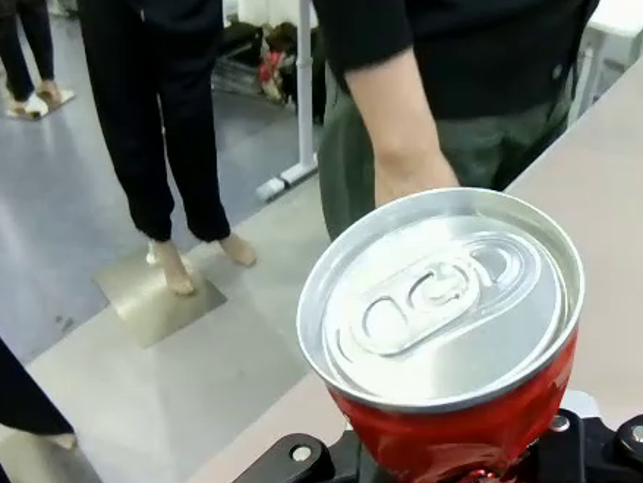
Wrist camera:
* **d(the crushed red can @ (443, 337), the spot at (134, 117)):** 1.196 meters
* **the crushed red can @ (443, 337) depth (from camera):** 0.084 meters
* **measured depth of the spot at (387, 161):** 0.460 meters
